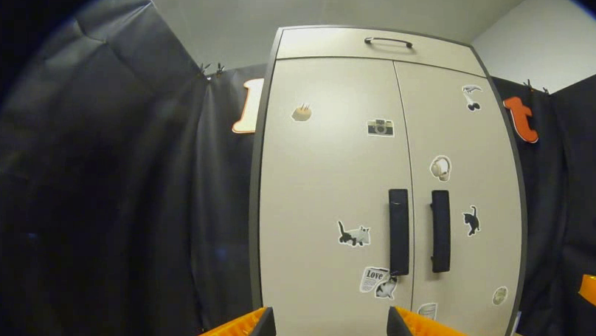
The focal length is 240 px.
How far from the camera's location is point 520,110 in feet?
2.152

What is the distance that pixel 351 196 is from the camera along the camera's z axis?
1.186 feet

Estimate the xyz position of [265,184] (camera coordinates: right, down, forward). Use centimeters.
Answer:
(-5.4, 2.9, 38.5)

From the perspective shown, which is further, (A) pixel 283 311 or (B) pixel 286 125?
(B) pixel 286 125

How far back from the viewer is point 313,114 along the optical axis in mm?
416

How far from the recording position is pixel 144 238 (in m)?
0.605

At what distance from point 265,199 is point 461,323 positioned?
448 millimetres

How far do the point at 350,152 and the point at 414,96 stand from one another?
0.636 ft

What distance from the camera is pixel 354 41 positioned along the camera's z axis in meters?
0.474

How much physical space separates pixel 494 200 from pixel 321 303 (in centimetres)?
38.2

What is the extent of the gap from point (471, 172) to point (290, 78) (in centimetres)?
40.4

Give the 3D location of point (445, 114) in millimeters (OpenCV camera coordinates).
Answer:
(279, -132, 387)

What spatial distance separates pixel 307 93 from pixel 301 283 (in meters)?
0.381

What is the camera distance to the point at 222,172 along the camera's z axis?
0.890 metres

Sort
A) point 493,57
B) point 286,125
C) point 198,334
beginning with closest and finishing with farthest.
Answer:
point 286,125 → point 198,334 → point 493,57

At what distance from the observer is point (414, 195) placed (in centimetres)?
34.9

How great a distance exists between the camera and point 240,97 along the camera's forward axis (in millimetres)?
981

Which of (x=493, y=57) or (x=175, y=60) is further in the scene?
(x=493, y=57)

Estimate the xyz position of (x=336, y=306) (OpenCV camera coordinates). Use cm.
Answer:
(5.6, 24.8, 31.1)

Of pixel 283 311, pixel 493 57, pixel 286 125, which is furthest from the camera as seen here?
pixel 493 57

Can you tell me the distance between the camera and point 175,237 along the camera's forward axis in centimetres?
76.0

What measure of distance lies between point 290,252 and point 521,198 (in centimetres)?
47.8
